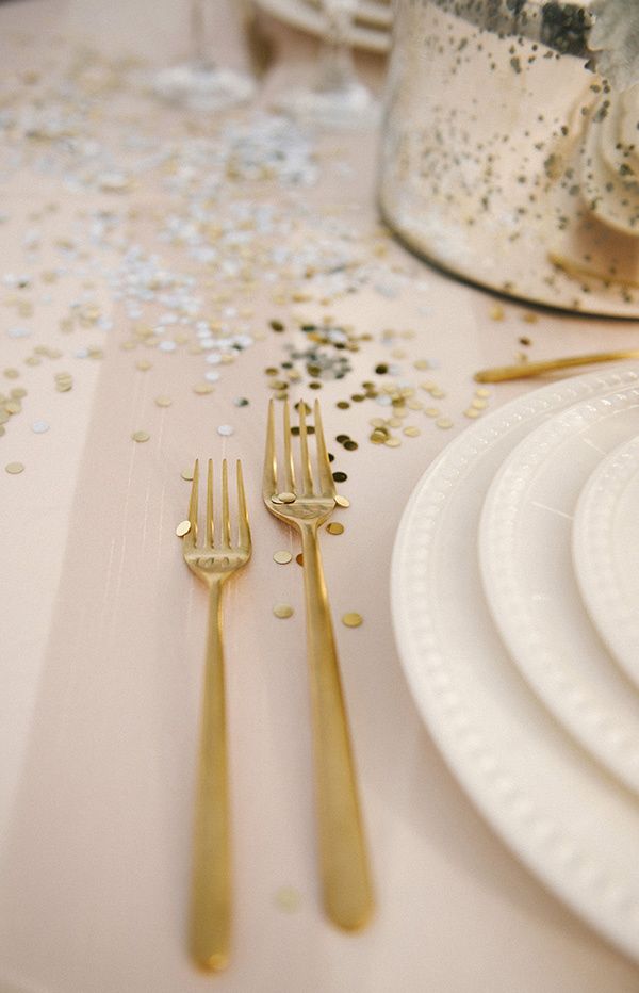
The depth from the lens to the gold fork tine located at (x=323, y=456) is 17.0 in.
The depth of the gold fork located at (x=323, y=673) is 13.7 in.
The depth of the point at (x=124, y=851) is 12.8 in.
